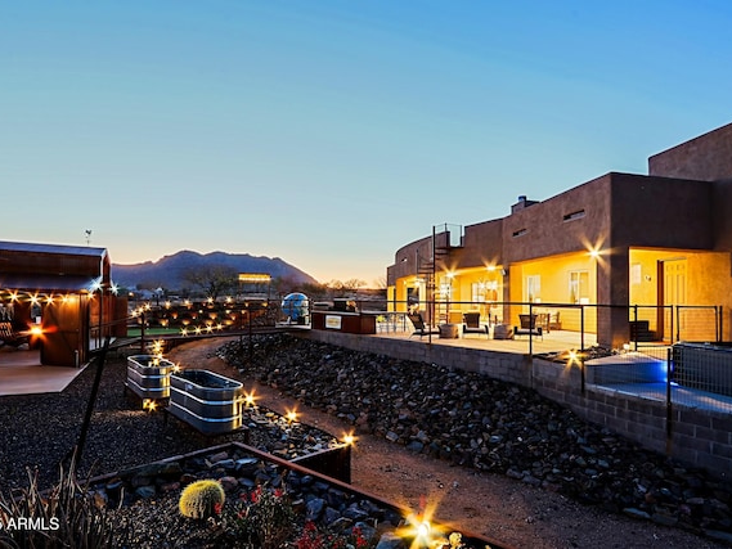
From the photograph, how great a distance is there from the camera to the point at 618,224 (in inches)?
397

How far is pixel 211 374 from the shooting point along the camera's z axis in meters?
7.33

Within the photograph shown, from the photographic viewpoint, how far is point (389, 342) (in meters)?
11.5

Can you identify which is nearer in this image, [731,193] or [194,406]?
[194,406]

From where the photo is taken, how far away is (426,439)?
7.42 meters

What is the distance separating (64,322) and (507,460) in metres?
11.5

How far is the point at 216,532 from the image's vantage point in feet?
9.69

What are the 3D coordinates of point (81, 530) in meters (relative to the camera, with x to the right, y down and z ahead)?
(-1.46, 1.32, 2.17)

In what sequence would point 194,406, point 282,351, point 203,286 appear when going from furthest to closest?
point 203,286, point 282,351, point 194,406

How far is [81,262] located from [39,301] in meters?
1.56

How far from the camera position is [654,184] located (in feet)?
34.2

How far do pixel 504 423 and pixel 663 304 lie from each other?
8.49m

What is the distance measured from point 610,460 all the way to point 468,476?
6.73 feet

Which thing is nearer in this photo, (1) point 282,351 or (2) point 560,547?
(2) point 560,547

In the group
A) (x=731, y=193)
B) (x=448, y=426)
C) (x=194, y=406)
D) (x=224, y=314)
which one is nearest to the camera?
(x=194, y=406)

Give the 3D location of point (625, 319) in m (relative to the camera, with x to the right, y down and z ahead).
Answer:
(6.39, 1.11, 9.96)

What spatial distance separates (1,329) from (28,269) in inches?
116

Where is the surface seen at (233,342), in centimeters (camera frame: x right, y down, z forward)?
(-523, 271, 1654)

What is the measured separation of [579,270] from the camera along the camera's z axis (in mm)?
13615

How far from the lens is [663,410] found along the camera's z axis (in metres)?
5.87

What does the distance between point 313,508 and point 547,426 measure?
5.08 meters

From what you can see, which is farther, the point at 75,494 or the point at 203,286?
the point at 203,286

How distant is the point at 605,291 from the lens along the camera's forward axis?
10.3 m
